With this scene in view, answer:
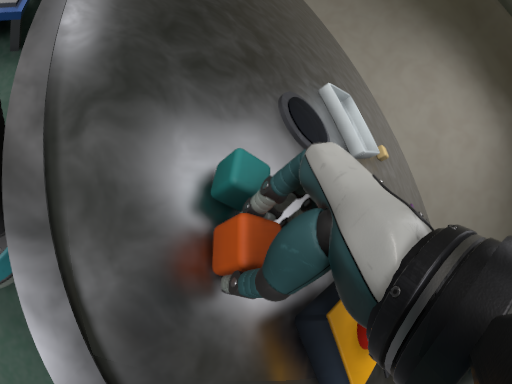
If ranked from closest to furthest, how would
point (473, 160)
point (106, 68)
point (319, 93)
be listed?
1. point (106, 68)
2. point (319, 93)
3. point (473, 160)

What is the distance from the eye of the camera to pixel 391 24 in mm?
2686

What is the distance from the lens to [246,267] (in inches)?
5.82

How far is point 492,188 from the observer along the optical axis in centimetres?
213.3

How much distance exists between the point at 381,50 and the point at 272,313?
4040mm

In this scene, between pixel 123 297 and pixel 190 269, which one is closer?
pixel 123 297

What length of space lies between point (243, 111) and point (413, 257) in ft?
0.867

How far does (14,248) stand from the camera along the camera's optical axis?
0.269ft

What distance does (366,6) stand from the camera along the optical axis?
2.858 metres

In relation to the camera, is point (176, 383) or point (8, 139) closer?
point (8, 139)

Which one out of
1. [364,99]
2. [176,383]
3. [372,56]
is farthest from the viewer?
[372,56]

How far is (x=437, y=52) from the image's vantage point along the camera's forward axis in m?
2.338

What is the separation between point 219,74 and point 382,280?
29.9cm

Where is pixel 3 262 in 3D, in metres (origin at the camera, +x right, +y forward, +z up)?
(-0.724, 0.395, -0.202)

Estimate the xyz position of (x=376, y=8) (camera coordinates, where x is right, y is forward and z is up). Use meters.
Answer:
(1.950, 2.759, 2.969)

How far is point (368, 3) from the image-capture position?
281.8 cm

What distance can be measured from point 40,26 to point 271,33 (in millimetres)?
493

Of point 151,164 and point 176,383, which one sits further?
point 151,164

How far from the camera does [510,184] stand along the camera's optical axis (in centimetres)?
192.4

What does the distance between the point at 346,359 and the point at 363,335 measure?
0.031 m

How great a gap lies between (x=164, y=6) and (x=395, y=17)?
4.082 meters

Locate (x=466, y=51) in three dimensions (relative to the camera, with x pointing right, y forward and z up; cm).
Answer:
(293.0, 202.3, 195.6)

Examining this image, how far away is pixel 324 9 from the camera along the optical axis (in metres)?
3.367
